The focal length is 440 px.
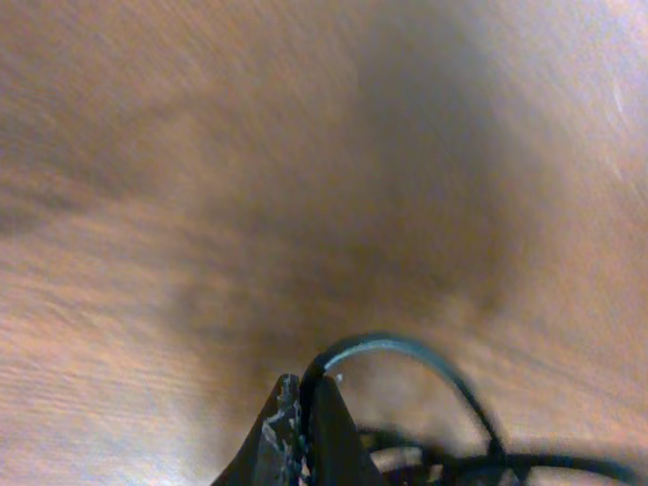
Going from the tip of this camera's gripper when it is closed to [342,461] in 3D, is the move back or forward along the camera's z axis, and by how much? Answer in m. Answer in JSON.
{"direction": "back", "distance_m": 0.034}

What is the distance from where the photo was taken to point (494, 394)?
235 mm

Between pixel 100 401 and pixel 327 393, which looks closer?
pixel 327 393

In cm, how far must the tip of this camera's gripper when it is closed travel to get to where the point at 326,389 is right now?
1.3

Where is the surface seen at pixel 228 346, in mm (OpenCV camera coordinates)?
(-33, 36, 151)

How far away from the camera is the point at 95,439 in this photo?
0.13 metres

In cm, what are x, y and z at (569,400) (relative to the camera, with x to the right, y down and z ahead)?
(15.5, 9.9, 27.8)

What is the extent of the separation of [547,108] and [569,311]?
0.13 metres

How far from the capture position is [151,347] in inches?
5.39

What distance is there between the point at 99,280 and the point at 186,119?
58 mm

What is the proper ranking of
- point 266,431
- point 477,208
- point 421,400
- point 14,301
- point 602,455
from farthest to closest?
point 602,455, point 477,208, point 421,400, point 14,301, point 266,431

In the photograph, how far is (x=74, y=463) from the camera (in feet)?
0.41

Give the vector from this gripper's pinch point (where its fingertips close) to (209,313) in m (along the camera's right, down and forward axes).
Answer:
(-0.036, -0.010, 0.052)

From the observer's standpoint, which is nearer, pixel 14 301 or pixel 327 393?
pixel 327 393

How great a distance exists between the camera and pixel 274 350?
161 mm

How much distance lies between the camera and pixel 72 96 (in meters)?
0.12

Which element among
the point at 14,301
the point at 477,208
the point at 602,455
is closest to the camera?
the point at 14,301

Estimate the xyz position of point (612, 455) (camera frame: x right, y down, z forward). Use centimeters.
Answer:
(20.4, 15.0, 31.0)

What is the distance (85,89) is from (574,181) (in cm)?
27.7

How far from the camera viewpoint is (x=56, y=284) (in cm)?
12.2

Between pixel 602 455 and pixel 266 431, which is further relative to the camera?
pixel 602 455

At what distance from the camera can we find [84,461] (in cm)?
12.6

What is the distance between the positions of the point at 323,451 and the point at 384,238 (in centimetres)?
13.4

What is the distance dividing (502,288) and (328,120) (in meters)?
0.14

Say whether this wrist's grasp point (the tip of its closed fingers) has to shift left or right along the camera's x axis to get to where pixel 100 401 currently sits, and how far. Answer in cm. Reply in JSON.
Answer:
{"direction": "left", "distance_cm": 6.4}

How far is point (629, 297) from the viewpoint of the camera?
12.81 inches

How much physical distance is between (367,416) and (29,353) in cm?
12.8
